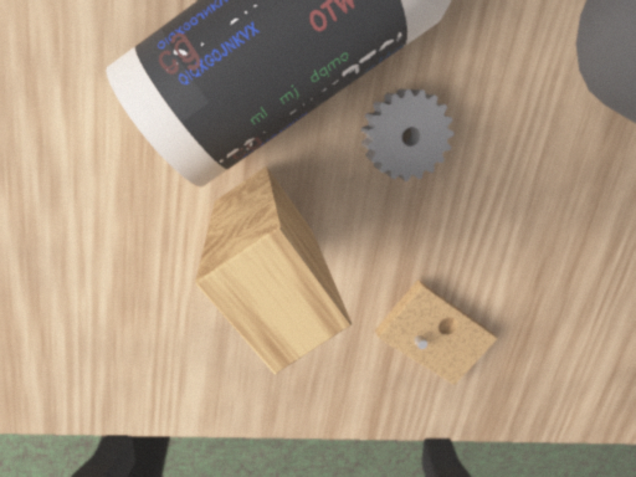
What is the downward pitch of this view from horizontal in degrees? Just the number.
68
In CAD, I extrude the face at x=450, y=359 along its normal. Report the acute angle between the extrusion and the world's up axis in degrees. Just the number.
0
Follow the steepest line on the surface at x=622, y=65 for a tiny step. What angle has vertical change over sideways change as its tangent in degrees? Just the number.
90
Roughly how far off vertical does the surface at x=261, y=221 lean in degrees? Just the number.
0
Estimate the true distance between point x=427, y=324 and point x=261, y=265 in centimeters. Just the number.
17.6
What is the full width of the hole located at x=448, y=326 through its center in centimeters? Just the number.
1.4
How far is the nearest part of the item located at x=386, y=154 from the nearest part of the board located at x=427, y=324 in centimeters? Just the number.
7.1
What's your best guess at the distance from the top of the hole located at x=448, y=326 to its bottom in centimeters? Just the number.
0.6
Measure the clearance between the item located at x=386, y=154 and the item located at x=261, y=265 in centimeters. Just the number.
5.1
